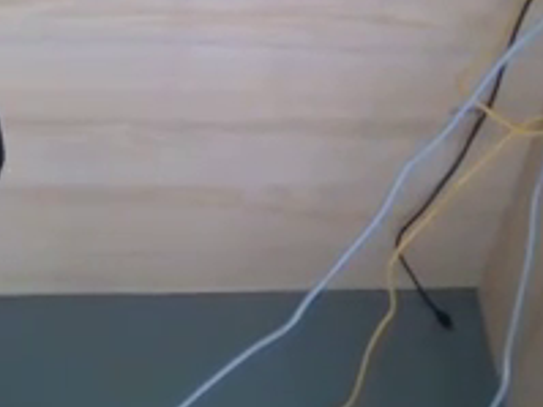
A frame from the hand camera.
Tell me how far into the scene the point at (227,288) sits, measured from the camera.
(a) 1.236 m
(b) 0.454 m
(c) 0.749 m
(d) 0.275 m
a
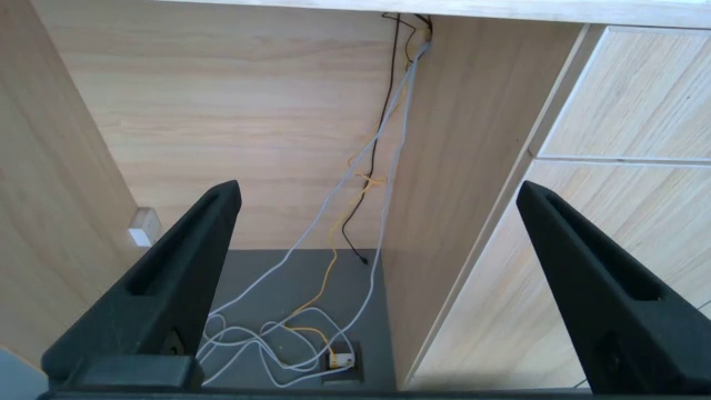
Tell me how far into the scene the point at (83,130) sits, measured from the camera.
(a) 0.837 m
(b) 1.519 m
a
